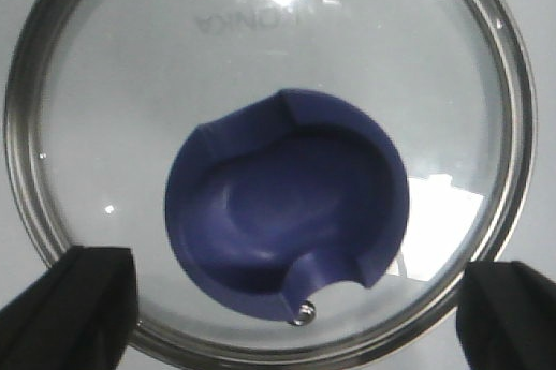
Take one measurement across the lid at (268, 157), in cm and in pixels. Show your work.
Physical span ≈ 18.0 cm
Edge pixels: (8, 157), (529, 157)
Apparent span = 529 - 8 = 521 px
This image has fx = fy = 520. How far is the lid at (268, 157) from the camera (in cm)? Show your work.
Depth = focal length * physical span / apparent span = 520 * 18.0 / 521 = 18.0 cm
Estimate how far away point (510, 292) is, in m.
0.09
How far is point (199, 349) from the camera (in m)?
0.20
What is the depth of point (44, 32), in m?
0.17
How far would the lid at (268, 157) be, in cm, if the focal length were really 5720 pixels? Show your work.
Depth = focal length * physical span / apparent span = 5720 * 18.0 / 521 = 197.6 cm
